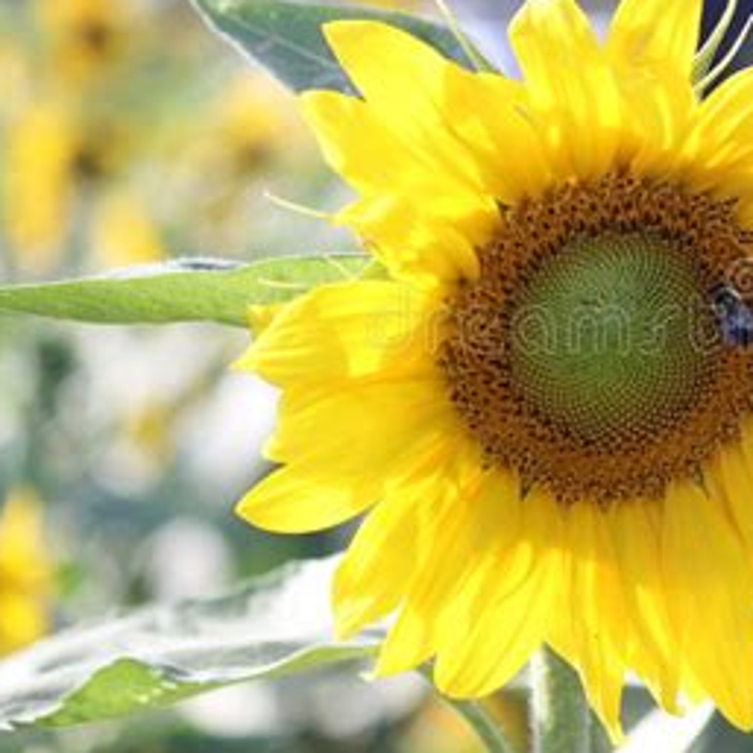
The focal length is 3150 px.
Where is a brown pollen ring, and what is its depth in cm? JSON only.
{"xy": [654, 411], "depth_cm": 62.2}
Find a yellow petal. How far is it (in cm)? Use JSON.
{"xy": [713, 605], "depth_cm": 60.2}
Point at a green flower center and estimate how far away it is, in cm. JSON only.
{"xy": [613, 335], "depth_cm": 62.2}
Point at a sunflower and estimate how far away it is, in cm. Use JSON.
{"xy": [610, 353], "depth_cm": 62.5}
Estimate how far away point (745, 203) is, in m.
0.610
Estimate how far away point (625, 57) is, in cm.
57.7
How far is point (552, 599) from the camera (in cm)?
60.4
